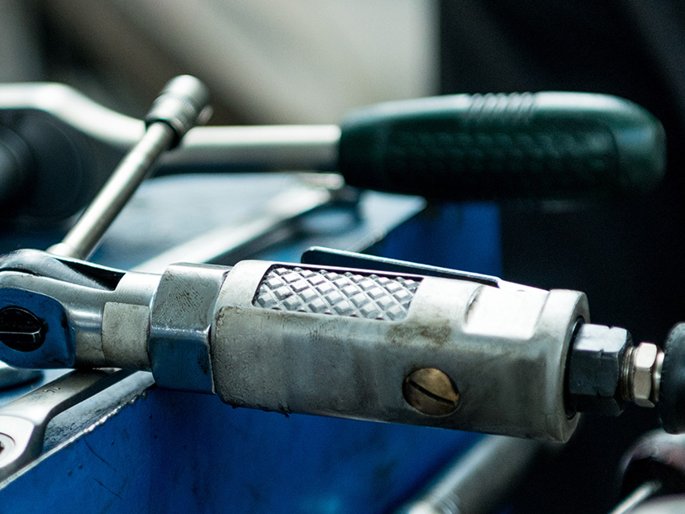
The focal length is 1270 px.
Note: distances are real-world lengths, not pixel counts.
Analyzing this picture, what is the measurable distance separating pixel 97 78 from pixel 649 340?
82.4 inches

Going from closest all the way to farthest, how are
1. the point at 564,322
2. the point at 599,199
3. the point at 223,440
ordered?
the point at 564,322, the point at 223,440, the point at 599,199

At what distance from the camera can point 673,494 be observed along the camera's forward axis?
0.63m

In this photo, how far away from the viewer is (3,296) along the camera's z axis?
1.60 ft

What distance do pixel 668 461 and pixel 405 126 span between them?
0.22 m

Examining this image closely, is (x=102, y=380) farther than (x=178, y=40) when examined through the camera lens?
No

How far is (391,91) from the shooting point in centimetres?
306

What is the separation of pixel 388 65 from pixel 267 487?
2555mm

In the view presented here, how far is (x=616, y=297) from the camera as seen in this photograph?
1.13 meters

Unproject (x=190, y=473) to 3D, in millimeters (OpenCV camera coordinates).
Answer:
(-63, 89, 516)

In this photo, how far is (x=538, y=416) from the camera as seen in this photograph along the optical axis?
1.41 feet

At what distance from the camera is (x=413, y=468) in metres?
0.74

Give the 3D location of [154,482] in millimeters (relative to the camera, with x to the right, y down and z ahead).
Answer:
(-74, 89, 492)

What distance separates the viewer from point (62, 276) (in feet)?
1.61

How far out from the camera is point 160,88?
2888 mm

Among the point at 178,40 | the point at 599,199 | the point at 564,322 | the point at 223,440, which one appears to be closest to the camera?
the point at 564,322

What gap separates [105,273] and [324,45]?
8.34ft

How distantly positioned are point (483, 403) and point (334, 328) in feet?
0.19

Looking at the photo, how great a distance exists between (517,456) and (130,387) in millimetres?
332

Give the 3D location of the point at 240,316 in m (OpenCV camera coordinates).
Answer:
(-0.04, 0.02, 0.45)

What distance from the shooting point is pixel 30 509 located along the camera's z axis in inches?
16.6

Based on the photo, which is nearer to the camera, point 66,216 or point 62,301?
point 62,301

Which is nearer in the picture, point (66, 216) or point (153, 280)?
point (153, 280)
